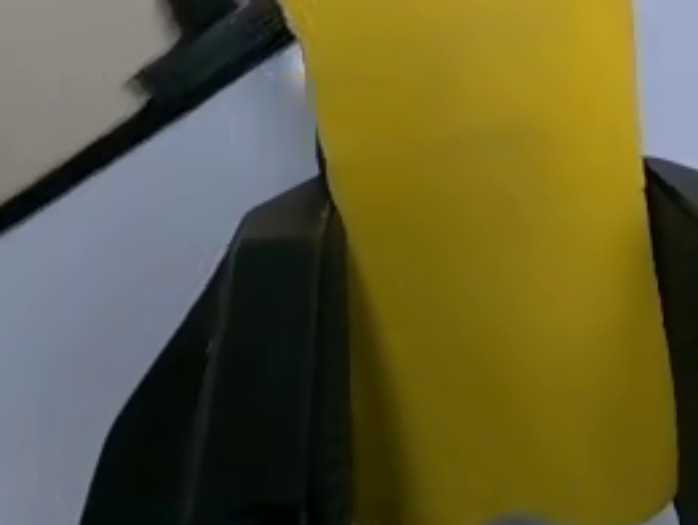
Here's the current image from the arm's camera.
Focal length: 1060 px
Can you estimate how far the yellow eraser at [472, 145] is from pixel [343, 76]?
13 mm
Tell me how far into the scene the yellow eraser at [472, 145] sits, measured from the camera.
88 mm
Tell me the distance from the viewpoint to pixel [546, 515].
91 mm
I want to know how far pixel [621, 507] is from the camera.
90 mm
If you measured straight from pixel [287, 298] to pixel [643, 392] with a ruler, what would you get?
32 mm
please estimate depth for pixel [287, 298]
75 mm
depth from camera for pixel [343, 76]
90 mm
